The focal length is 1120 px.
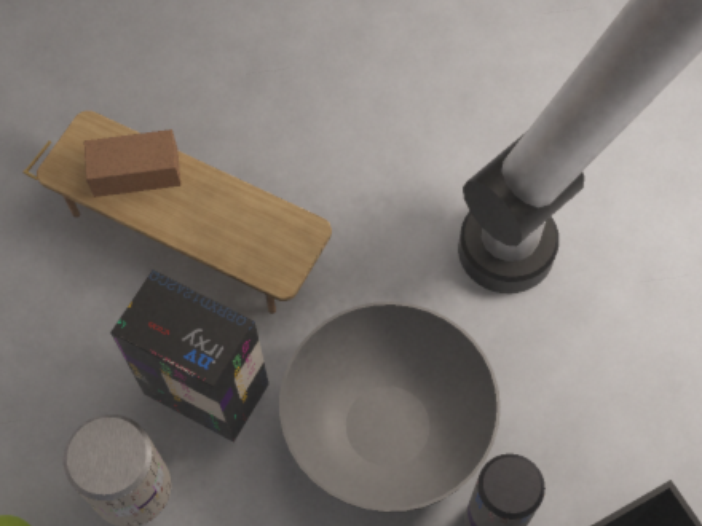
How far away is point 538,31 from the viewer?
122.5cm

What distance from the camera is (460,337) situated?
1005 mm

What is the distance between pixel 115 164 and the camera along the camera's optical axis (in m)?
1.04

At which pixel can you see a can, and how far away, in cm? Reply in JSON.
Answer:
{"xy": [117, 471], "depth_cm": 90.5}

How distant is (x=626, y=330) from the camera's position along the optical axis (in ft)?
3.52

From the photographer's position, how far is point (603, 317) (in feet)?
3.54

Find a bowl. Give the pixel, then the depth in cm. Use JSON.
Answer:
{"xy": [390, 407], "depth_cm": 103.7}

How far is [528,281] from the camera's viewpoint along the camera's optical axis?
1.07m

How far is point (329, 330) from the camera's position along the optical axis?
1.01 m

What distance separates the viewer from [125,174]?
1038 millimetres

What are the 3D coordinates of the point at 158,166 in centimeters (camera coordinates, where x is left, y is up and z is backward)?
(17.9, 8.9, -104.0)
